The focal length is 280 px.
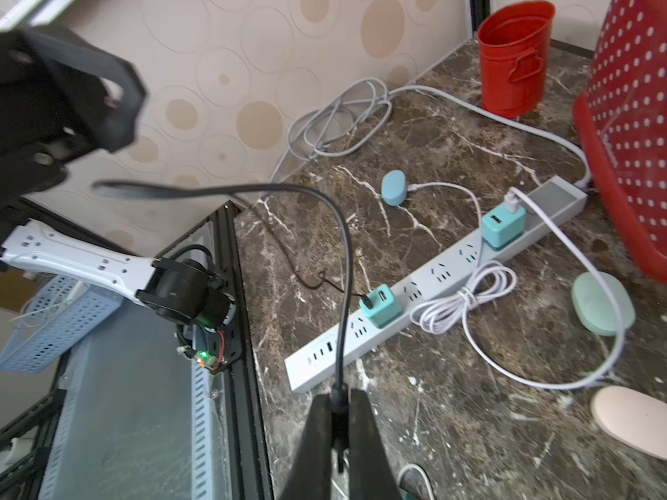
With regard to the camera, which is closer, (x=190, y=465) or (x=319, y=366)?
(x=319, y=366)

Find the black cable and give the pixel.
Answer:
(348, 268)

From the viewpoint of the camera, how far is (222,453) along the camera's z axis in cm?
40.8

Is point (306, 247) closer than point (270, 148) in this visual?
Yes

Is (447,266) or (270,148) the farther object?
(270,148)

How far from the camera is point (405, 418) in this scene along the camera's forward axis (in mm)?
325

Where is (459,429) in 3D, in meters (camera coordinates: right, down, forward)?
(0.135, 0.179, 0.297)

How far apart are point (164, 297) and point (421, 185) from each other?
0.433m

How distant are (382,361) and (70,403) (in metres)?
0.730

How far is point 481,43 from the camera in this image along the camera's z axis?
402 millimetres

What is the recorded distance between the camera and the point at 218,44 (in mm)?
532

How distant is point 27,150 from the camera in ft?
0.536

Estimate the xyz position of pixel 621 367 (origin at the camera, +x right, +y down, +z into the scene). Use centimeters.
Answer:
(27.7, 10.5, 26.1)

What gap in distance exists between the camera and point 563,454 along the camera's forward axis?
9.97 inches

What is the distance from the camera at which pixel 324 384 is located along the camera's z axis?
390mm

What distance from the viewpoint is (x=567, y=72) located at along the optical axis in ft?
1.462

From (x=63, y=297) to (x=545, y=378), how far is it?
115.1 cm

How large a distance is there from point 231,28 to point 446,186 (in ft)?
1.562
